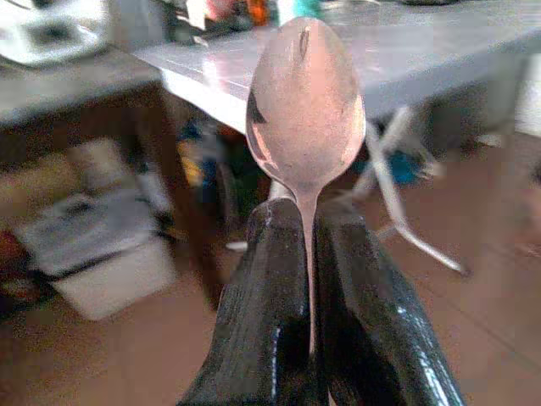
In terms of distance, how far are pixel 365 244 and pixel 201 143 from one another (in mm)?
1002

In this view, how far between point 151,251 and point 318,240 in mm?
1008

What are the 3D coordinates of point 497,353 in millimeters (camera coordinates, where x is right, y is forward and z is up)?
(551, 843, -365)

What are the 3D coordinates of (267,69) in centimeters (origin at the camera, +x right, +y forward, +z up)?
(-0.1, 11.6, 4.5)

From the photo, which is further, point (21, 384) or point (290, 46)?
point (21, 384)

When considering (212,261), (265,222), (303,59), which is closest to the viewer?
(265,222)

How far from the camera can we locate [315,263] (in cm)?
8.0

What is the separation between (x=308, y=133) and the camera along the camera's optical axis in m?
0.11

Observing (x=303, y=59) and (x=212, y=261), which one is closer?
(x=303, y=59)

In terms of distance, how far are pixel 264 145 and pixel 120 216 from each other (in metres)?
1.02

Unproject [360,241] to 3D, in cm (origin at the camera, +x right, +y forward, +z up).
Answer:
(1.9, 7.4, -0.8)

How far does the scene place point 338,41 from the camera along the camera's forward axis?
11.7 centimetres

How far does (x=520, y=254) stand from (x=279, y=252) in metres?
1.20

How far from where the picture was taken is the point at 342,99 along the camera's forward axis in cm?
11.5

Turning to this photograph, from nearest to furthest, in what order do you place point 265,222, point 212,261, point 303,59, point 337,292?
point 337,292 → point 265,222 → point 303,59 → point 212,261

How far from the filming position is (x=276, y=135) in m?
0.11

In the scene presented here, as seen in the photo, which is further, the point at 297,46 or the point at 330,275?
the point at 297,46

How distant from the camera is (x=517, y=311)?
0.89 meters

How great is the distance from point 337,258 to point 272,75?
0.07 meters

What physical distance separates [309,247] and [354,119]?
50mm

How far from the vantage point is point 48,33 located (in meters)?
0.83

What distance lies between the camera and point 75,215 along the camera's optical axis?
1.06 meters

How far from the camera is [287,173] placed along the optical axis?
113mm
